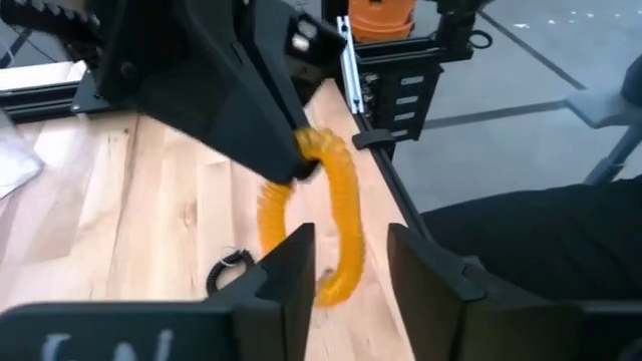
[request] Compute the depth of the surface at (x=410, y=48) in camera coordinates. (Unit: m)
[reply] roughly 0.640 m
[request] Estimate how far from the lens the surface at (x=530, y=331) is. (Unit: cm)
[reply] roughly 4.3 cm
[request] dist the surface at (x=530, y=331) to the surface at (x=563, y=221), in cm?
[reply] roughly 67.7 cm
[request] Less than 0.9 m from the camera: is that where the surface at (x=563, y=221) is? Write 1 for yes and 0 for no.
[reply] 1
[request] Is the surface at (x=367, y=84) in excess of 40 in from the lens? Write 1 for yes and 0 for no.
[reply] 0
